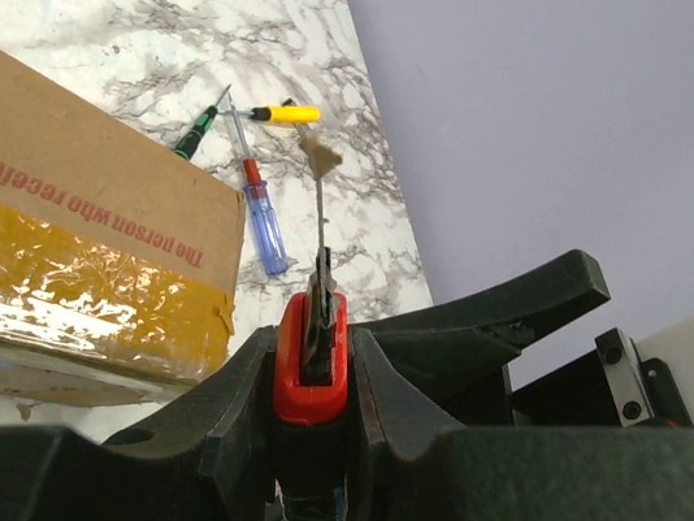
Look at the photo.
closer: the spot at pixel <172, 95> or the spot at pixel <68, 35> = The spot at pixel <68, 35>
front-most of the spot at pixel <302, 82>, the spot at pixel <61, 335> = The spot at pixel <61, 335>
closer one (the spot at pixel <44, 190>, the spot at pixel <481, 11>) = The spot at pixel <44, 190>
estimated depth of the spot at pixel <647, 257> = 66 centimetres
